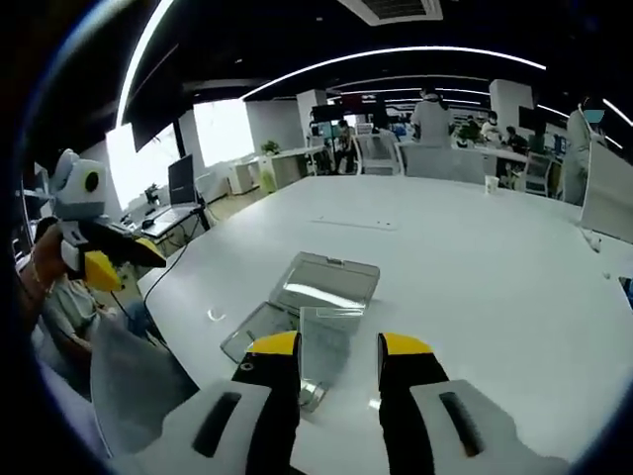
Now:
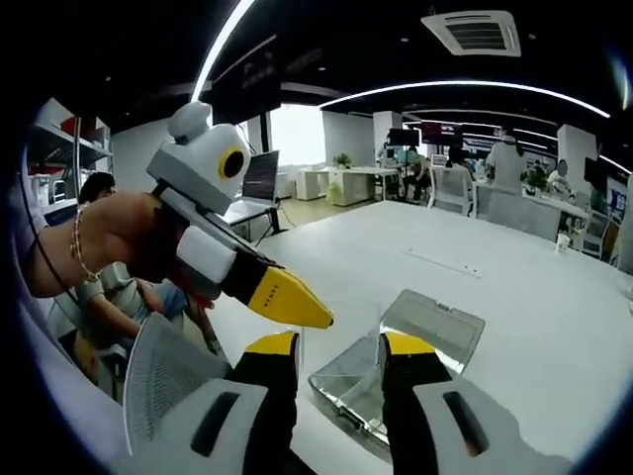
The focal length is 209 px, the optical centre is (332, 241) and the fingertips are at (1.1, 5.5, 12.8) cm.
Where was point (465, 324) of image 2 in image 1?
[360, 274]
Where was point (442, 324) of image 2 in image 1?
[338, 277]
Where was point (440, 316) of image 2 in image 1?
[335, 270]
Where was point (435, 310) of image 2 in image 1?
[329, 266]
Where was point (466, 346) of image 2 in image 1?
[364, 295]
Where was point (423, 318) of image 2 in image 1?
[318, 275]
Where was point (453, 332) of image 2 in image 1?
[350, 284]
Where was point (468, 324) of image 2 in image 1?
[362, 273]
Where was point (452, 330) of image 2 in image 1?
[349, 282]
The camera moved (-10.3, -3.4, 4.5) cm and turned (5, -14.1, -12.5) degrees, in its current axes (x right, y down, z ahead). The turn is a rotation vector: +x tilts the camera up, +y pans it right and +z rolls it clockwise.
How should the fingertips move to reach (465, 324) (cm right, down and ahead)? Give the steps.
In image 1: (360, 274)
Lens distortion: too large to triangulate
Depth by eye ≈ 26.3 cm
Right of the camera ≈ 21.1 cm
Down from the camera ≈ 13.1 cm
Offset = (right, down, depth) - fingertips = (21.1, 13.1, 26.3) - (1.1, 5.5, 12.8) = (20.0, 7.6, 13.5) cm
Between the fingers? no
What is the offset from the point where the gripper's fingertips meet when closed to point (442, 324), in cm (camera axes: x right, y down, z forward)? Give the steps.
In image 1: (338, 277)
Lens distortion: too large to triangulate
Depth by eye ≈ 28.1 cm
Right of the camera ≈ 17.6 cm
Down from the camera ≈ 13.2 cm
Offset = (right, down, depth) - fingertips = (17.6, 13.2, 28.1) - (1.1, 5.5, 12.8) = (16.5, 7.7, 15.3) cm
Between the fingers? no
